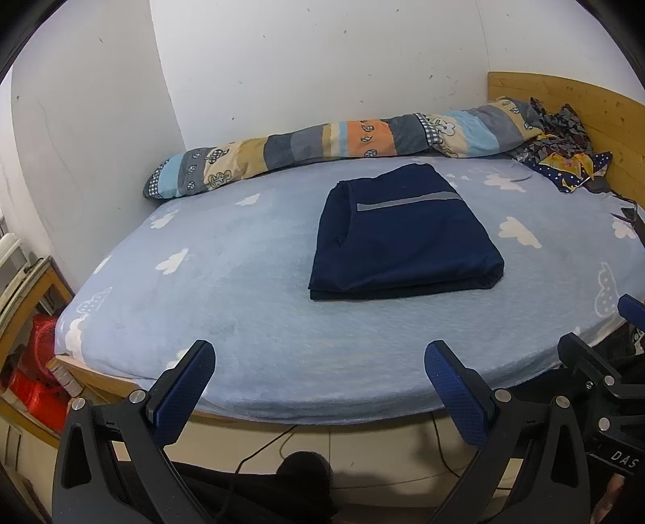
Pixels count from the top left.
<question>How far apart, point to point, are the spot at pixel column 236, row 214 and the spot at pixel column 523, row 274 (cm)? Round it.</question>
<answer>Estimated: 66 cm.</answer>
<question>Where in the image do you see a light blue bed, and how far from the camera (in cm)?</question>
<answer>column 226, row 290, 38 cm</answer>
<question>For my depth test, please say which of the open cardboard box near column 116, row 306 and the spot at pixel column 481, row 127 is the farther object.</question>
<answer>I'd need a view that shows the open cardboard box, and this one doesn't.</answer>
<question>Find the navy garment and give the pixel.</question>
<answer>column 403, row 238</answer>
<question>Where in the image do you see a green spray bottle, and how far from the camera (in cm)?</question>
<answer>I can't spot any green spray bottle.</answer>
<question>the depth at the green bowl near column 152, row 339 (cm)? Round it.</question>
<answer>The camera can't see the green bowl from here.</answer>
